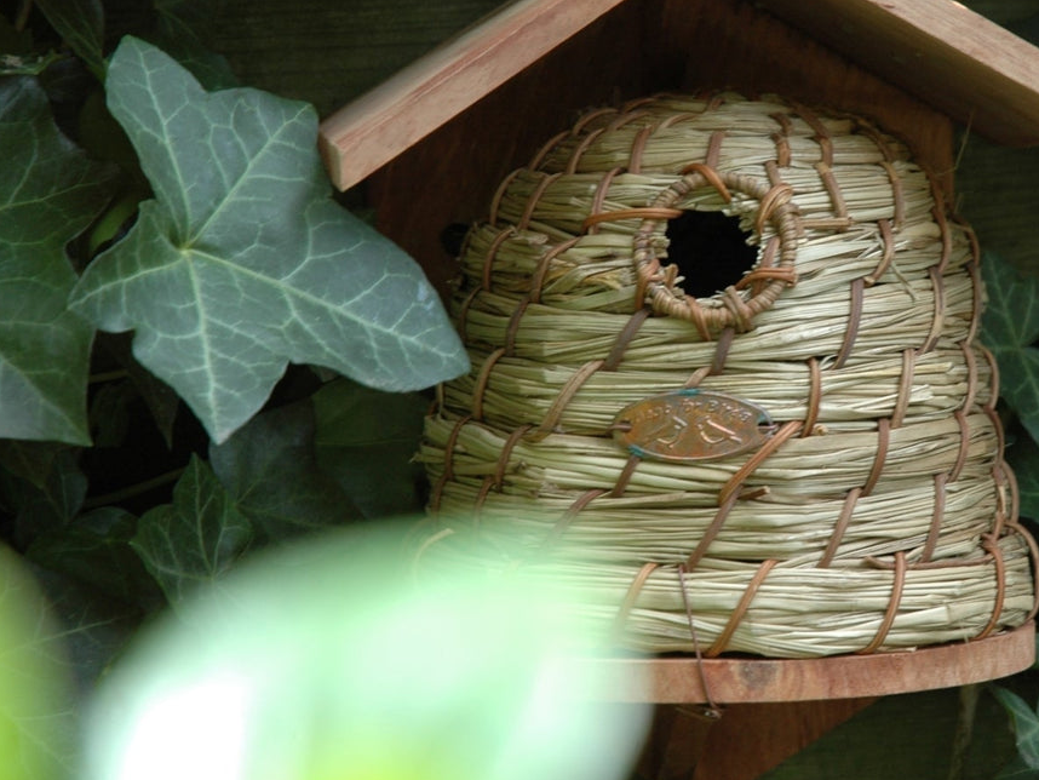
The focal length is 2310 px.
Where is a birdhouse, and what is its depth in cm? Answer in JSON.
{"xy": [727, 297], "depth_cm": 55.6}
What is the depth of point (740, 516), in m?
0.554
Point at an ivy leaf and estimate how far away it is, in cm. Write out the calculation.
Pixel: (251, 254)
Edges: (108, 73), (380, 388)
Apparent size = sqrt((380 - 108)**2 + (388 - 73)**2) = 416 px
Real size ~ 9.9 cm
Depth = focal length * real size / apparent size = 2310 * 9.9 / 416 = 55.0 cm
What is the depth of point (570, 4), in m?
0.553
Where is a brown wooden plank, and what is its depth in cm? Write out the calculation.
Pixel: (820, 671)
Edges: (610, 686), (1033, 658)
Apparent size = sqrt((1033 - 610)**2 + (686 - 658)**2) = 424 px
Real size ~ 10.1 cm
Depth = focal length * real size / apparent size = 2310 * 10.1 / 424 = 55.0 cm
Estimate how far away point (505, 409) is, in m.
0.575
